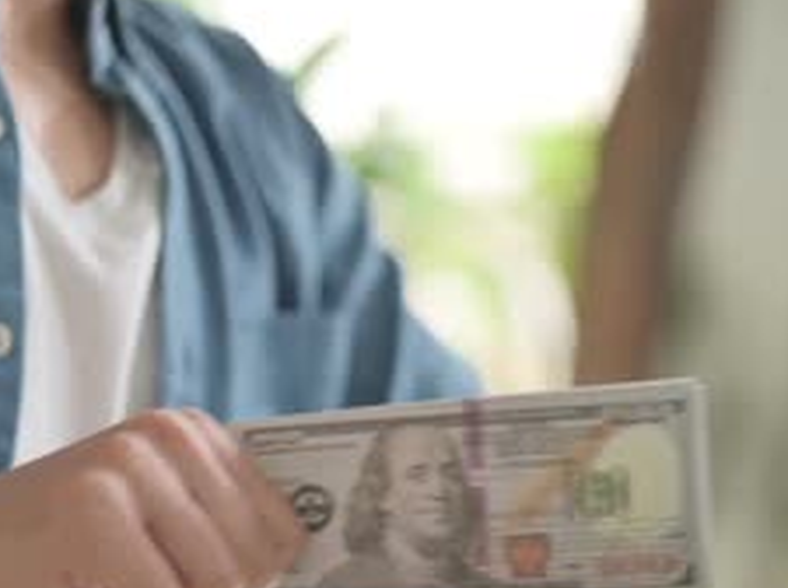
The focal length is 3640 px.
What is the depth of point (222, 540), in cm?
117.2
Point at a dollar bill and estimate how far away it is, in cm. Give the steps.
Location: (495, 498)
Edges: (295, 509), (705, 484)
Apparent size = √((705 - 295)² + (509 - 484)²) = 411 px
Actual size ≈ 12.9 cm
Distance = focal length · actual size / apparent size = 3640 · 12.9 / 411 = 114.2 cm
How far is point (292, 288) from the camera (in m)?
1.69
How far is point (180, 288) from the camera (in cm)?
157.5
